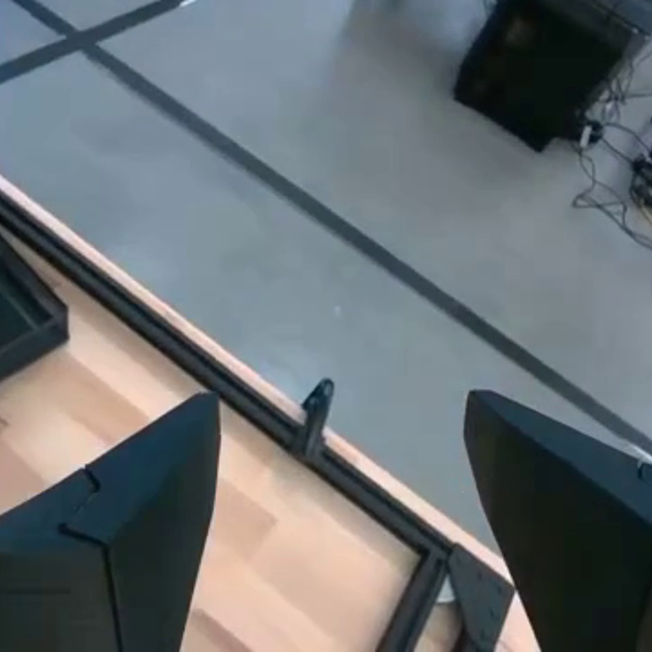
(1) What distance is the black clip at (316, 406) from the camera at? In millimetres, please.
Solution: 497
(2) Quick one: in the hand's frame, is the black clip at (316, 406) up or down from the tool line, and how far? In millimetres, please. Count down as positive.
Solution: 182
